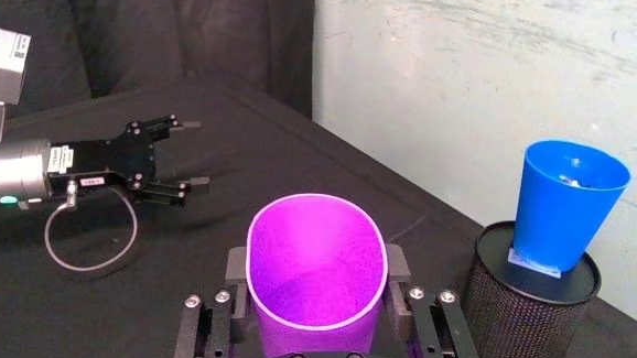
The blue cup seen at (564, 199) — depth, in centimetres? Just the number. 28.0
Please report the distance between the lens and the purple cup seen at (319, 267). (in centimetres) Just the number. 17.4
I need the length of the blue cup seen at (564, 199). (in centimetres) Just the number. 9.8
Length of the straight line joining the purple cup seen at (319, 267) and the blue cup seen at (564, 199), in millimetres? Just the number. 199
